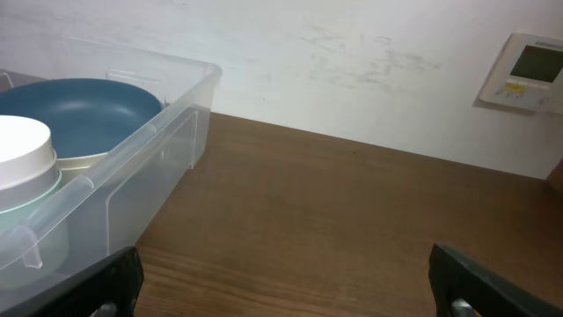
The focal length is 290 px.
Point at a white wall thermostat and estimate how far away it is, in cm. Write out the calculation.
Pixel: (522, 86)
Edge pixels: (520, 108), (533, 36)
Span in pixels = √((533 − 520)² + (108 − 36)²) = 73 px
Real span ≈ 13.1 cm
Distance = focal length × real span ÷ span in pixels = 290 × 13.1 ÷ 73 = 52.0 cm
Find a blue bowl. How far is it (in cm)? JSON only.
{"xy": [92, 110], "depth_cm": 42.7}
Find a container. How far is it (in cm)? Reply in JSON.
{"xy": [104, 206], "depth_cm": 20.7}
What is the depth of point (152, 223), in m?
0.324
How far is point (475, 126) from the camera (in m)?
0.590
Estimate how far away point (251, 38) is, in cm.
55.5
